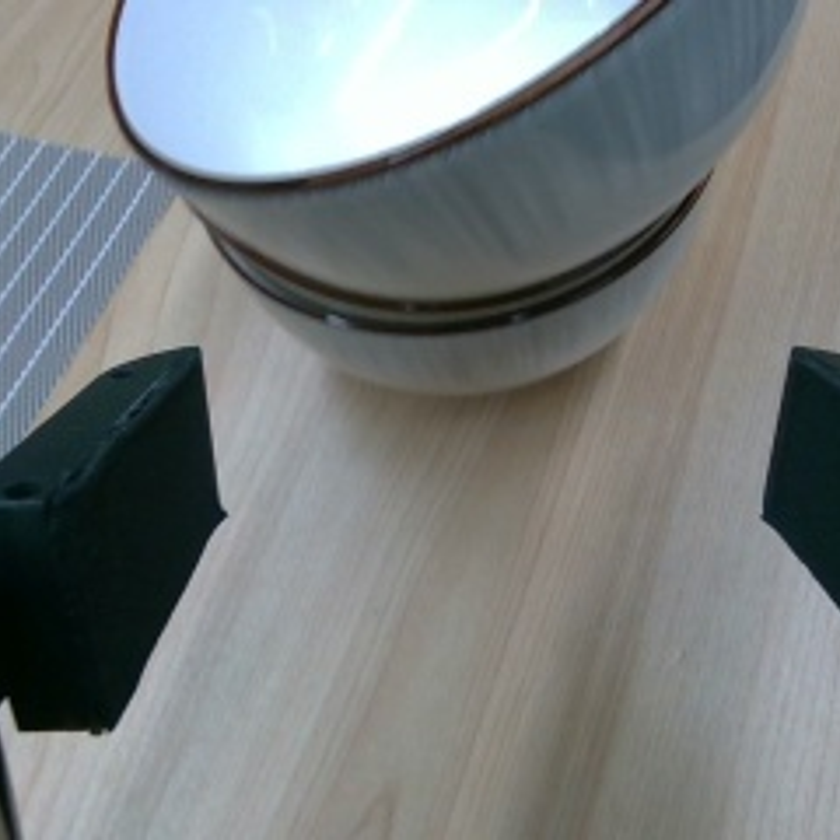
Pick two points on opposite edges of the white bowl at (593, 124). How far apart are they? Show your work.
True span ≈ 9.5 cm
Edge pixels: (141, 152), (719, 152)
Apparent span = 719 - 141 = 578 px
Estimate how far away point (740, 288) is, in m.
0.205
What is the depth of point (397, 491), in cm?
19.4
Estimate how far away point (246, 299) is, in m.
0.226
